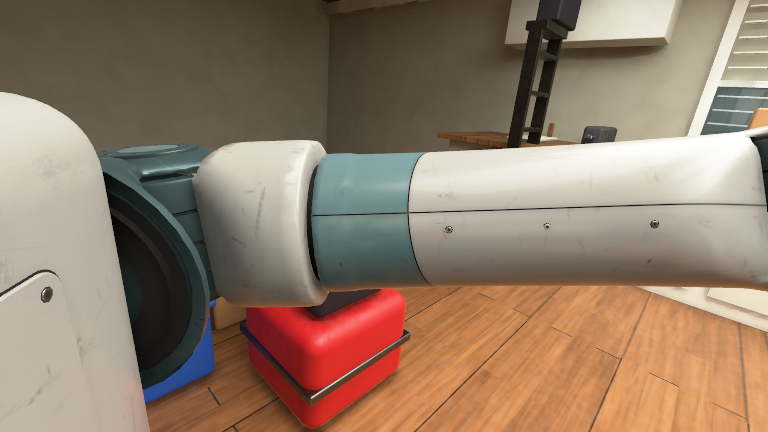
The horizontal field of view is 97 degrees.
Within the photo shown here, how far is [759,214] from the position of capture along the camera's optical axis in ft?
0.612

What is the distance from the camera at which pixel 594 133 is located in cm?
292.7

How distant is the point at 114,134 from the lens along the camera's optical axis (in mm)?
4348

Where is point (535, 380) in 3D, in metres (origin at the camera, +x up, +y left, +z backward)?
(-0.777, -0.716, -1.621)

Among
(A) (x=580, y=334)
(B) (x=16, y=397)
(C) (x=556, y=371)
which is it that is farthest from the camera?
(A) (x=580, y=334)

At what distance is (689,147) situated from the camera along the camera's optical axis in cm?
19.0

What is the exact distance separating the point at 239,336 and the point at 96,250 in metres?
1.830

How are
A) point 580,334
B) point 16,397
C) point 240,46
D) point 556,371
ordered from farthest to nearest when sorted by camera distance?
point 240,46
point 580,334
point 556,371
point 16,397

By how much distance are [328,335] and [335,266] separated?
3.494 ft

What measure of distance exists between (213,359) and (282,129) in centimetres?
509.1

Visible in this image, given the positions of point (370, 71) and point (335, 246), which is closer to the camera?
point (335, 246)

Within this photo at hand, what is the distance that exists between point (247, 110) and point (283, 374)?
5097 millimetres

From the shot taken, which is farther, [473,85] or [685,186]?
[473,85]

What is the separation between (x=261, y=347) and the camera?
4.520 ft

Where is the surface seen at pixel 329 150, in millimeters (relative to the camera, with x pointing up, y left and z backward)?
(1283, 1068, -6719)

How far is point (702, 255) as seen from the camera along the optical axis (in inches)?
7.08

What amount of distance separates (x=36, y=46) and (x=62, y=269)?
5391mm

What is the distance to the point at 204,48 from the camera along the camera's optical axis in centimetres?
479.7

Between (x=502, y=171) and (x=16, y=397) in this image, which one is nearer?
(x=16, y=397)

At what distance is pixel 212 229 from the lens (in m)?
0.215

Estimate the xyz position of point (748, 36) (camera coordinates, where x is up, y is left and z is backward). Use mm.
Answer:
(1410, -2862, -2693)

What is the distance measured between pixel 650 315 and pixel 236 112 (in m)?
5.582

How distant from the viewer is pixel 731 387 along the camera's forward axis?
168.1cm
